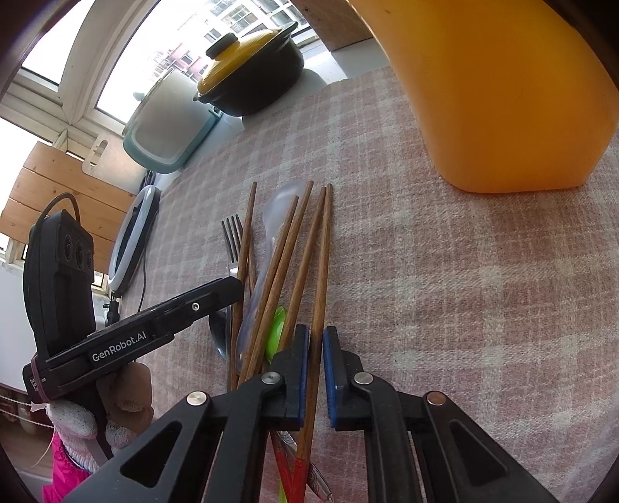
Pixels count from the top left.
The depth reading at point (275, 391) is 72 mm.
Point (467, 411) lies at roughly 81 mm from the camera.
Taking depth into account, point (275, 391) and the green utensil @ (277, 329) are 73 mm apart.
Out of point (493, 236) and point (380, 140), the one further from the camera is point (380, 140).
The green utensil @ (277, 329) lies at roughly 144 mm from the camera.
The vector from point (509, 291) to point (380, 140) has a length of 132 mm.
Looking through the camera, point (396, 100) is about 153 mm away.
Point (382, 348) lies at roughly 115 mm from the camera.
